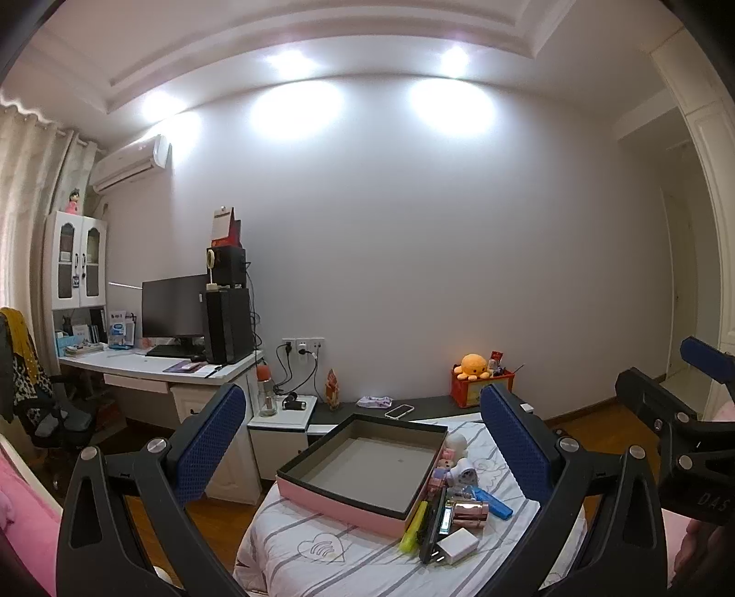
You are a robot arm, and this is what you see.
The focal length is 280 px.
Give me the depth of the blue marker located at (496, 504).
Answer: 0.3 meters
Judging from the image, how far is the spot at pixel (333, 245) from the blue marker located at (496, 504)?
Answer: 1.4 meters
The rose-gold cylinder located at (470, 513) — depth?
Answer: 0.3 meters
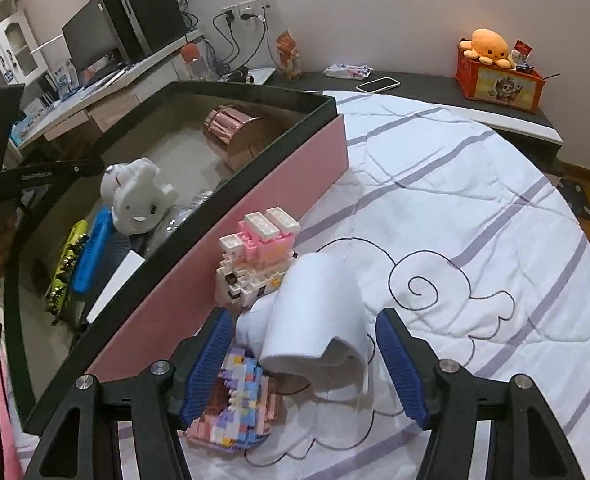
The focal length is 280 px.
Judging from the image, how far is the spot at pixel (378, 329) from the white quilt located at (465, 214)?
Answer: 0.1 meters
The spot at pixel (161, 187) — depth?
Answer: 0.2 meters
